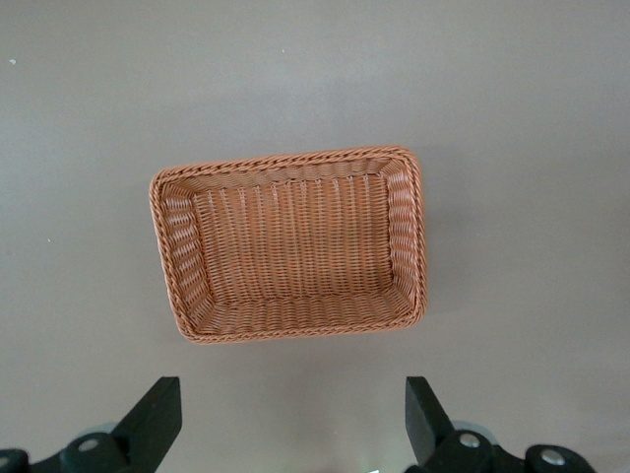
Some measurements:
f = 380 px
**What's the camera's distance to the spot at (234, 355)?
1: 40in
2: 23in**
2

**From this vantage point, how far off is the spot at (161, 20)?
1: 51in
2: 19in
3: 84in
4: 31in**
2

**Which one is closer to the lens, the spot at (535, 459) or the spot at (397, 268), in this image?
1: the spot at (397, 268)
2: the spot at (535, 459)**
2

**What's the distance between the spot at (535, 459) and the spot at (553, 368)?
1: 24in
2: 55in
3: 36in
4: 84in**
1

